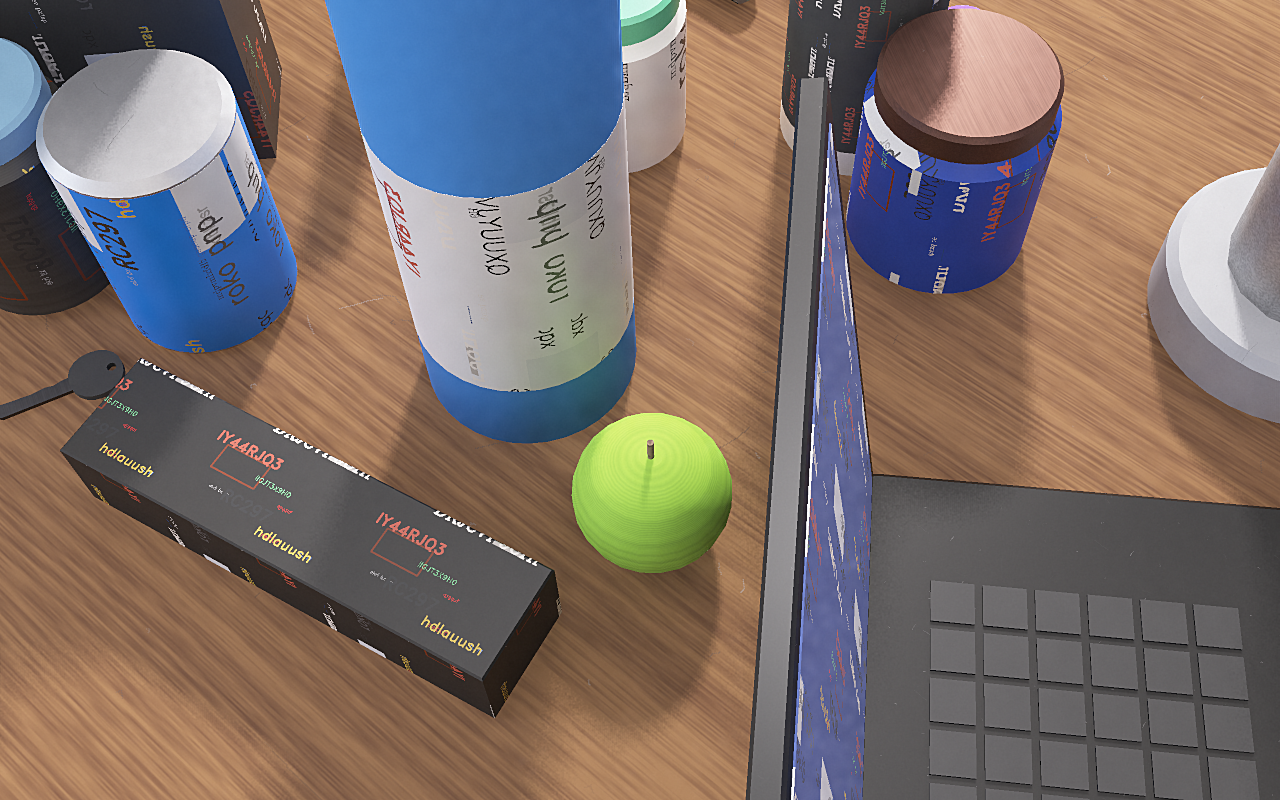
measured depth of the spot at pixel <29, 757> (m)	0.520
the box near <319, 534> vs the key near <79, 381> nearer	box
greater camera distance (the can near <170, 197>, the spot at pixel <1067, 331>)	spot at pixel <1067, 331>
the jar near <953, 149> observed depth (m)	0.538
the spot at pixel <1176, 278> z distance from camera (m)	0.577
